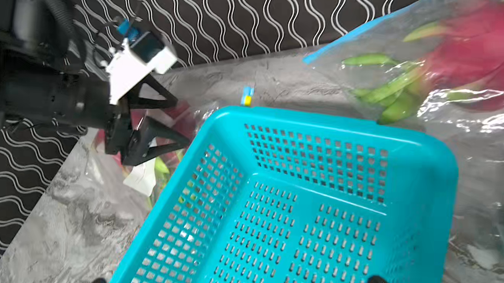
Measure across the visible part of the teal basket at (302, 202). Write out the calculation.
Physical size ~ 28.3 cm
Edge pixels: (135, 237), (441, 277)
Apparent size = sqrt((441 - 135)**2 + (277 - 237)**2) = 309 px
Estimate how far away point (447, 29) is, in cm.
28.0
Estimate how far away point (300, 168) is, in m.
0.34
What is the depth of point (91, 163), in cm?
61.0
